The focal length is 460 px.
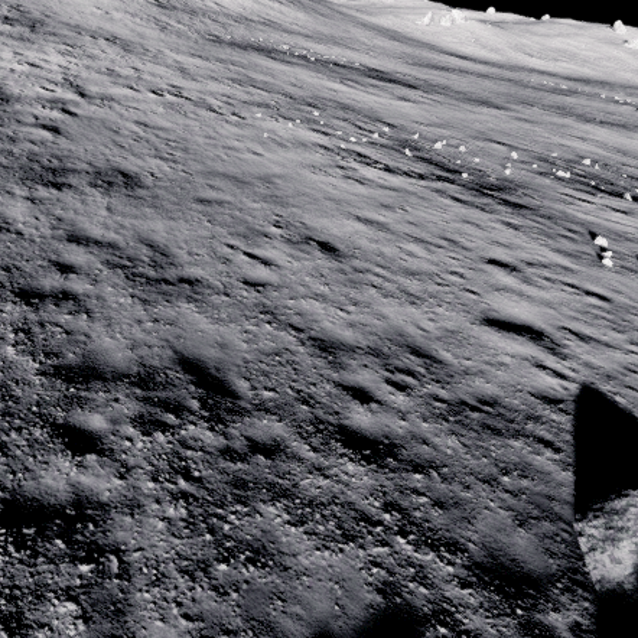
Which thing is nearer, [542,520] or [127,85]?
[542,520]

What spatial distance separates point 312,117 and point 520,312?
15178 millimetres

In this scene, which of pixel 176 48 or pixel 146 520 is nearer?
pixel 146 520

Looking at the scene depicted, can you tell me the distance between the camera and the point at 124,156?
525 inches

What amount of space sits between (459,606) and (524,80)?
6621 centimetres

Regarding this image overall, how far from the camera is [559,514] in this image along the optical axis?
262 inches

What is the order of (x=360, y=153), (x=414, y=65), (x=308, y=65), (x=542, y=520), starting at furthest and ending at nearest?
(x=414, y=65), (x=308, y=65), (x=360, y=153), (x=542, y=520)

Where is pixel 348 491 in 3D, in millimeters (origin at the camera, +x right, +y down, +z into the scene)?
(325, 2107, 6009)

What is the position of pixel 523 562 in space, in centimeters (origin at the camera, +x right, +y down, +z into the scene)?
(230, 276, 589)

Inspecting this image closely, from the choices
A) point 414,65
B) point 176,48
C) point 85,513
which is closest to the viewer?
point 85,513

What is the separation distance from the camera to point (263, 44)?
39405mm

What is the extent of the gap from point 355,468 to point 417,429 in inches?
55.3

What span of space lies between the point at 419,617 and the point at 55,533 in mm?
3732

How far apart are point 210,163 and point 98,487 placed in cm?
1166

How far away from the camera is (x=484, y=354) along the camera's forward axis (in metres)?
9.47

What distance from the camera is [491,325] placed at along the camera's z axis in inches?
410

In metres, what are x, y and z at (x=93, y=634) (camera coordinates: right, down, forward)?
(-1.96, 2.70, 4.02)

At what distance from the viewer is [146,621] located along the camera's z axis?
4.22 meters

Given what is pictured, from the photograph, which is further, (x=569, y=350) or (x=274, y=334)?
(x=569, y=350)

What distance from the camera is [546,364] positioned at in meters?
9.74

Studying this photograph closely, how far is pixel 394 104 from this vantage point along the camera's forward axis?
94.9 ft

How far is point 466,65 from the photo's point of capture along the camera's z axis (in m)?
58.5

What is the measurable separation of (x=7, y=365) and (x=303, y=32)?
56014 mm
